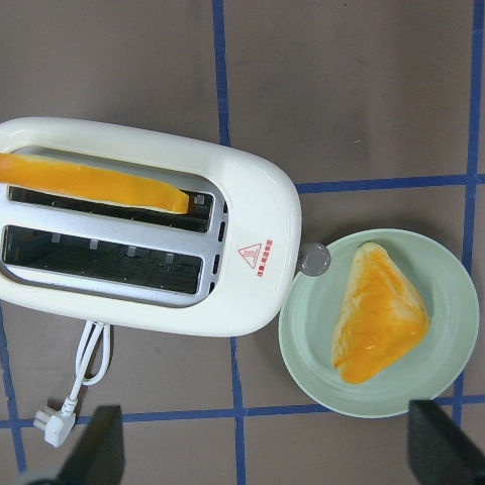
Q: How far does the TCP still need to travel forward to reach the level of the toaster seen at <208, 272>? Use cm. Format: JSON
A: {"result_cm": 15.3}
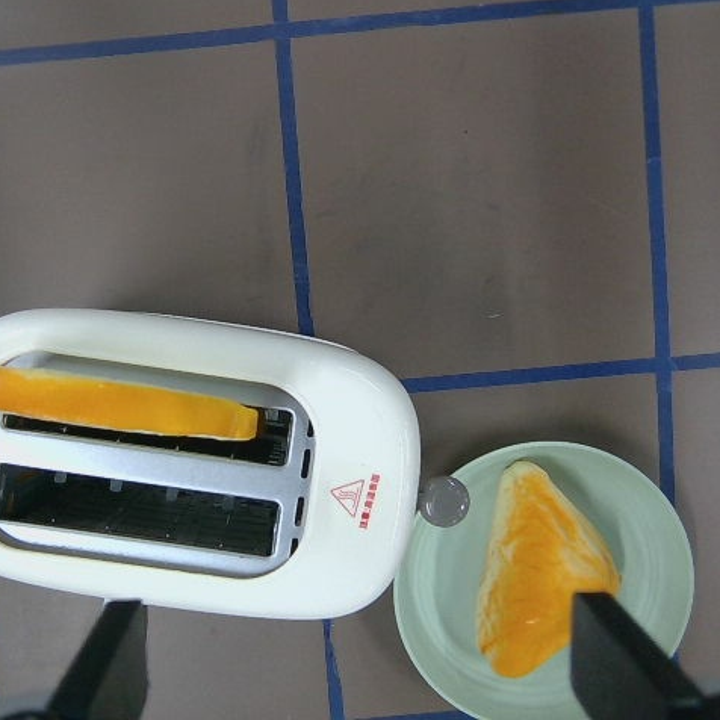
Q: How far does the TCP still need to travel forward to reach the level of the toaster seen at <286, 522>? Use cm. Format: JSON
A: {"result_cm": 15.6}
